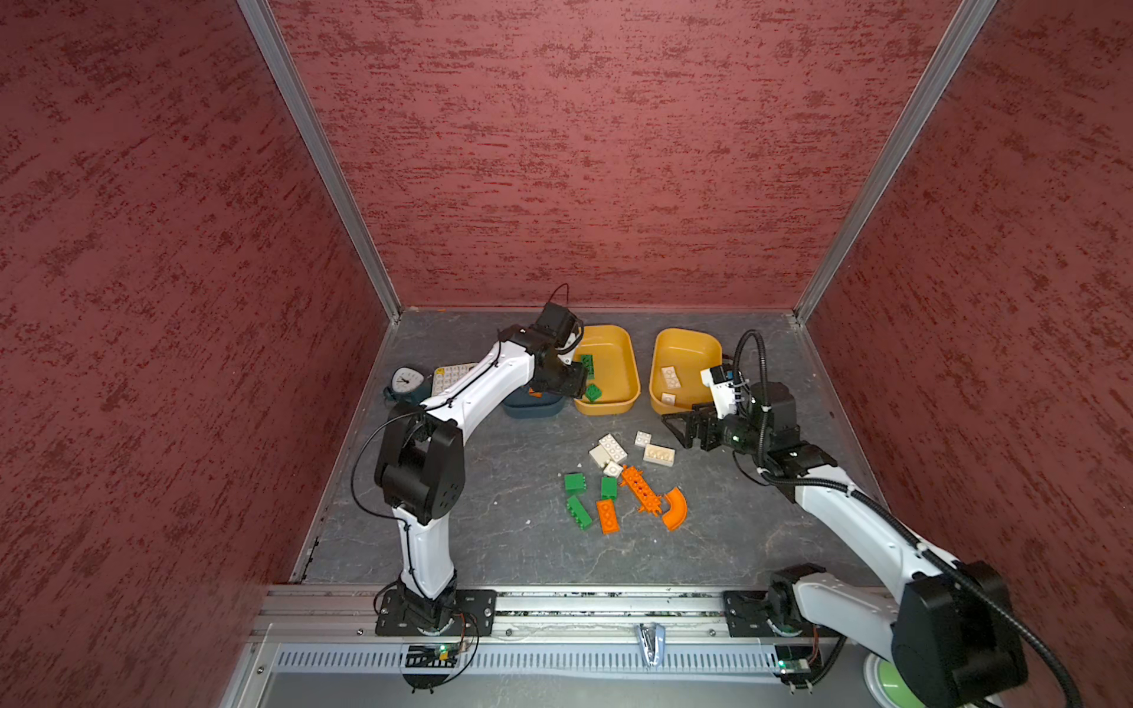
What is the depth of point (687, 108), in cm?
85.4
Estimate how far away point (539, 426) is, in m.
1.003
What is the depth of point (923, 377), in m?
0.849
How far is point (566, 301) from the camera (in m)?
1.255
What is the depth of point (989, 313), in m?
0.710
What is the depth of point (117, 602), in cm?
51.7
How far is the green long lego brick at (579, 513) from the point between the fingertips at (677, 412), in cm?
27.9
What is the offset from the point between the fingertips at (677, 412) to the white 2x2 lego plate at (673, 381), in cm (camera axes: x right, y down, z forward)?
4.2, -4.4, 23.0
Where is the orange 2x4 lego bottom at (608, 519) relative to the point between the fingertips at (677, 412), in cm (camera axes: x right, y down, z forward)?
-13.6, 21.8, 1.8
